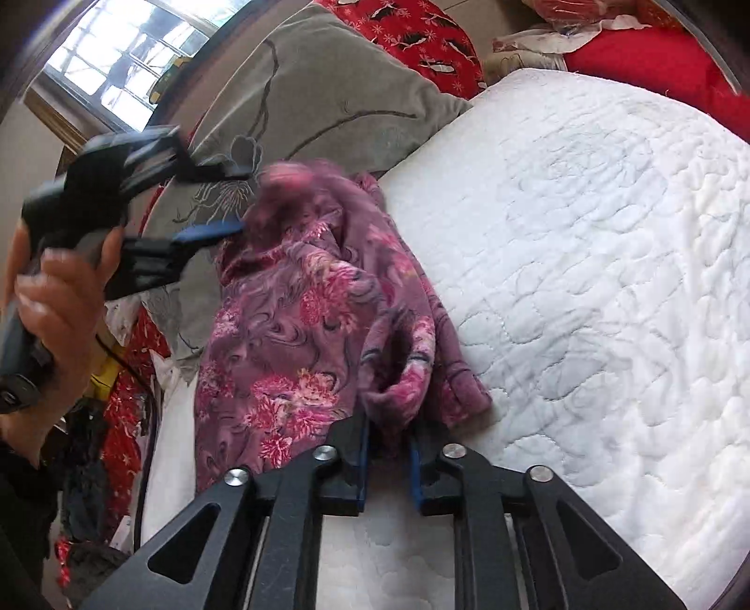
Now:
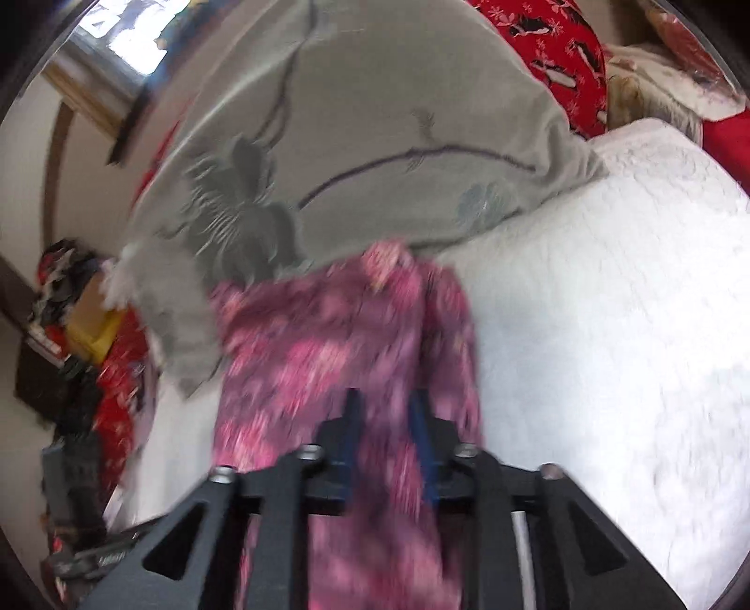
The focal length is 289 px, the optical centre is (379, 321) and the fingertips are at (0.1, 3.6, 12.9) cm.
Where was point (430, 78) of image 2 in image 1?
[342, 81]
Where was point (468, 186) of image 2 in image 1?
[374, 133]
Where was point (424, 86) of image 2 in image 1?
[340, 86]
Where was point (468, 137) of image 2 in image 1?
[368, 106]
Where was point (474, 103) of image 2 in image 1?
[369, 88]
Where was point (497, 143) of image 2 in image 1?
[385, 106]
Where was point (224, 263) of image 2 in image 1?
[227, 225]
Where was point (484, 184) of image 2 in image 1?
[384, 130]
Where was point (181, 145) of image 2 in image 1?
[196, 149]
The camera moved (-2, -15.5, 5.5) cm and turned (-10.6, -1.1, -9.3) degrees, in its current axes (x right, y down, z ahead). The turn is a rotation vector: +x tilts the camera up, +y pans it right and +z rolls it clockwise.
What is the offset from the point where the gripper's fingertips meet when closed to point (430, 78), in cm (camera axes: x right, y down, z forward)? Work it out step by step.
In image 1: (342, 81)
Lens distortion: too large to triangulate
Depth by eye ≈ 12.3 cm
Right of the camera ≈ 3.0 cm
Down from the camera ≈ -14.3 cm
From the fingertips = (right, down, depth) - fingertips = (3.0, -14.3, 12.3) - (0.1, 3.6, 12.9) = (2.9, -17.9, -0.6) cm
Would closing now pinch that exact spot? no
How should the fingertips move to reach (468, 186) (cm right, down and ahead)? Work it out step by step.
In image 1: (374, 133)
Lens distortion: too large to triangulate
Depth by eye ≈ 16.4 cm
Right of the camera ≈ 5.7 cm
Down from the camera ≈ -8.6 cm
From the fingertips = (right, down, depth) - fingertips = (5.7, -8.6, 16.4) - (0.1, 3.6, 12.9) = (5.6, -12.2, 3.5) cm
Would closing now pinch that exact spot? no
